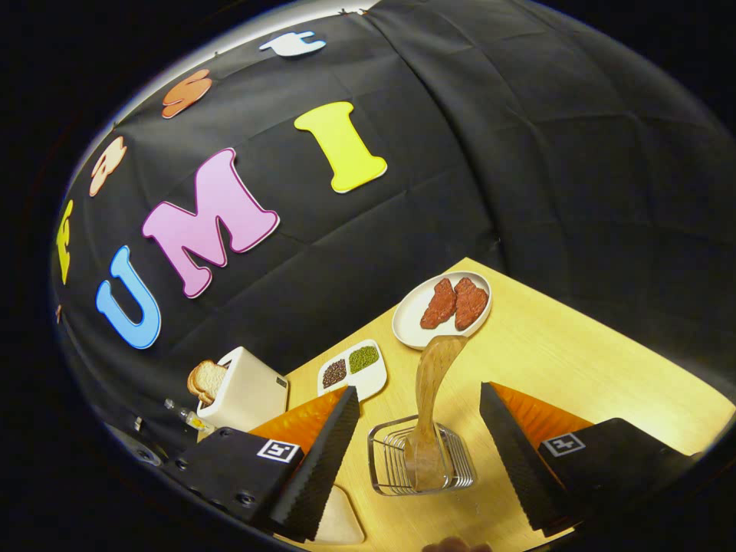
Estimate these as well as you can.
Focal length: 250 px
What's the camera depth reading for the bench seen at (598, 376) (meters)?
0.169 m.
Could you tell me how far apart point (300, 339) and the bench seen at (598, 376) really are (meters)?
0.685 m.
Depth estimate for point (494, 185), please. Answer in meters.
0.701 m.
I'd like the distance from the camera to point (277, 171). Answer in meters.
0.558 m.
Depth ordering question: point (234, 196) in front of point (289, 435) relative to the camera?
No.
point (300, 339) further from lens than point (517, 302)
Yes.
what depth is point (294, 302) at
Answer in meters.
0.645 m.
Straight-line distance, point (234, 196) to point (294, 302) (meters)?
0.359 m.
